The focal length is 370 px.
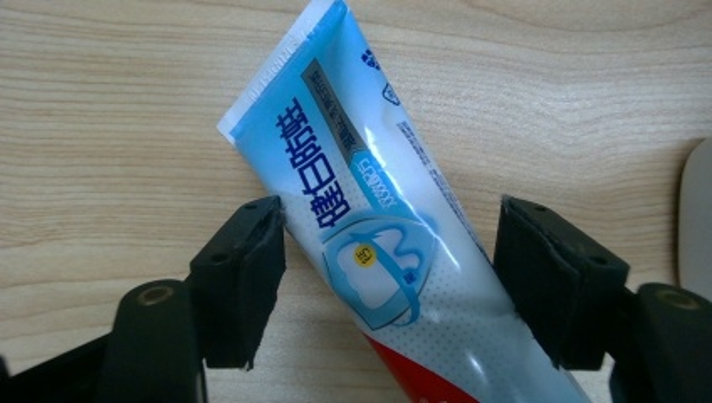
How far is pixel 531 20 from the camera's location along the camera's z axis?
0.125 meters

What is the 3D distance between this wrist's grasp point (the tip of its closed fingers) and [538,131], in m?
0.061

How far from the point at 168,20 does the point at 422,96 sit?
0.094 meters

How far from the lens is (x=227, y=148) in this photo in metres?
0.125

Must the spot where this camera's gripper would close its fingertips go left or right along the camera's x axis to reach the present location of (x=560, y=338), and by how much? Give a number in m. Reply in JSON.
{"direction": "right", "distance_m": 0.030}

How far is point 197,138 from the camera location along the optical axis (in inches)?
4.93

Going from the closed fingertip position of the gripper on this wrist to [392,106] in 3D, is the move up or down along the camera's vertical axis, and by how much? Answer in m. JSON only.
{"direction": "up", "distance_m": 0.032}

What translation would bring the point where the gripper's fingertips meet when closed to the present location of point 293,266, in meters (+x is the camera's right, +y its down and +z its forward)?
(-0.031, 0.014, 0.008)

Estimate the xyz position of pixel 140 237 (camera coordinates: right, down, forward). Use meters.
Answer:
(-0.073, 0.012, 0.123)

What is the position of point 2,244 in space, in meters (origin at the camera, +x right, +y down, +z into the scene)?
(-0.121, 0.015, 0.124)

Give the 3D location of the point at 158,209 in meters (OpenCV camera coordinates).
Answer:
(-0.067, 0.002, 0.124)

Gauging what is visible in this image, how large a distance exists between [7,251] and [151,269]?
5.1 cm

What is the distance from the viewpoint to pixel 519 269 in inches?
3.31

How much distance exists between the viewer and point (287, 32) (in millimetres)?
115

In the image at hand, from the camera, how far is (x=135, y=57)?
0.420 ft

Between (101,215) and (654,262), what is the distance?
186mm

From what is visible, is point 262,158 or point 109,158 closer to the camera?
point 262,158

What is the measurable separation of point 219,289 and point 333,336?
6.1cm

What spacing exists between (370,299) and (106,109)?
0.369 ft

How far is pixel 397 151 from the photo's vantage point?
3.27 inches

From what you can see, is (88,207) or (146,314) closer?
(146,314)

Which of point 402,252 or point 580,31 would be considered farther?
point 580,31

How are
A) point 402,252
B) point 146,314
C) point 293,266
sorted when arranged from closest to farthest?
point 146,314 < point 402,252 < point 293,266

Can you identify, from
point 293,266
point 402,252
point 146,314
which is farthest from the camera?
point 293,266

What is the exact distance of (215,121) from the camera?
12.6 cm

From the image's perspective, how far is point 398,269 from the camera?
0.313ft
